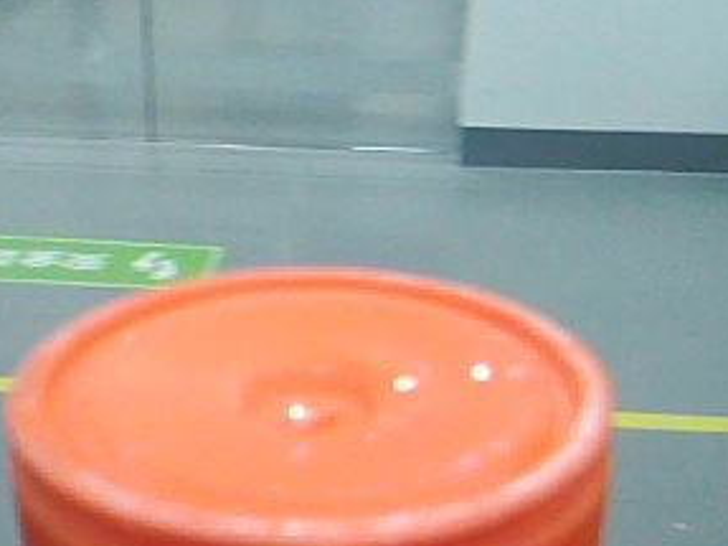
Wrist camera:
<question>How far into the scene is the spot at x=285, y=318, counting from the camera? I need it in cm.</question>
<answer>About 10 centimeters from the camera.</answer>
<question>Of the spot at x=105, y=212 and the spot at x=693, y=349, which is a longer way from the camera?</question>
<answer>The spot at x=105, y=212 is deeper.</answer>
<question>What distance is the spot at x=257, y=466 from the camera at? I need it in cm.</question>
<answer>I'd say 8 centimeters.</answer>
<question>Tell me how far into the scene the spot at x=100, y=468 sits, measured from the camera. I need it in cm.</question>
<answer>Estimated at 8 centimeters.</answer>
